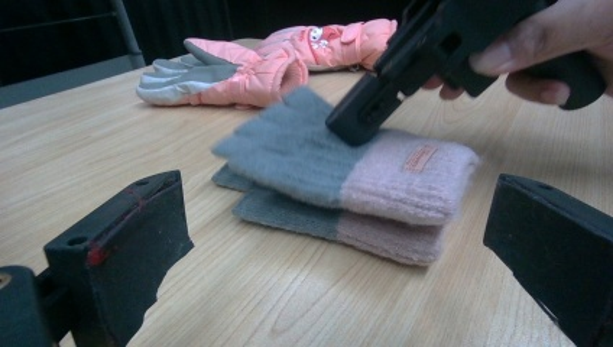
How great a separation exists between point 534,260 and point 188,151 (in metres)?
0.255

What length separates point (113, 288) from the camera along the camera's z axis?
6.7cm

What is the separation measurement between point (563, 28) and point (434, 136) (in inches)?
4.89

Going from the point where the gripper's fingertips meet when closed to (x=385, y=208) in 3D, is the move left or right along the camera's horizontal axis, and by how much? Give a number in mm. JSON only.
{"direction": "right", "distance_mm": 28}

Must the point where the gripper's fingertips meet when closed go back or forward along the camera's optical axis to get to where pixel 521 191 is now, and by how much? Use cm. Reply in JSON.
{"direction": "back", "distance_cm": 3.7}

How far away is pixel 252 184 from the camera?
0.703 ft

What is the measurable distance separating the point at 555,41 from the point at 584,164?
0.387 ft

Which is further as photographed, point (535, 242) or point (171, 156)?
point (171, 156)

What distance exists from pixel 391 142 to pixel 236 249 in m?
0.107

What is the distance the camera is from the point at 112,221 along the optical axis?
0.223ft

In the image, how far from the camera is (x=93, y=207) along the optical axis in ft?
0.706

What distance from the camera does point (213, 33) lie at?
102.0cm

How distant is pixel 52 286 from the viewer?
0.202 ft

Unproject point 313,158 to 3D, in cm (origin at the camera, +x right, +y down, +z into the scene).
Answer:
(0.4, -0.9, 18.3)

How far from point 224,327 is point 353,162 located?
10.3cm

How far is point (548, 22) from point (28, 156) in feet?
1.292

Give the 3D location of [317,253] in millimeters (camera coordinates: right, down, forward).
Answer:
(6, 43, 169)

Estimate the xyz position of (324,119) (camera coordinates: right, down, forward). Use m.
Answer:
(0.012, -0.036, 0.206)

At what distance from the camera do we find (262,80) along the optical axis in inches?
12.01

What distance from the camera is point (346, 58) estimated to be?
39.9 centimetres

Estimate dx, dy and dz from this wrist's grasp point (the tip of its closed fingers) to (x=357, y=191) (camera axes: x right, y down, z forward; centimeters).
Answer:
(1.6, 0.1, 4.4)

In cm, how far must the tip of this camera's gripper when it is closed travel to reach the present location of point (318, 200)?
5.2

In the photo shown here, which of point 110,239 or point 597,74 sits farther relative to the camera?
point 597,74

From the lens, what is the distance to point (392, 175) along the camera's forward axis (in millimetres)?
158

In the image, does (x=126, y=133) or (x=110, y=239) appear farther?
(x=126, y=133)

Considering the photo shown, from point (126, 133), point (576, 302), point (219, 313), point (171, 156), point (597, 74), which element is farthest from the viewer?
point (126, 133)

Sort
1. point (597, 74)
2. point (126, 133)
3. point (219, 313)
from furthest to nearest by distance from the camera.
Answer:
point (126, 133) > point (597, 74) > point (219, 313)
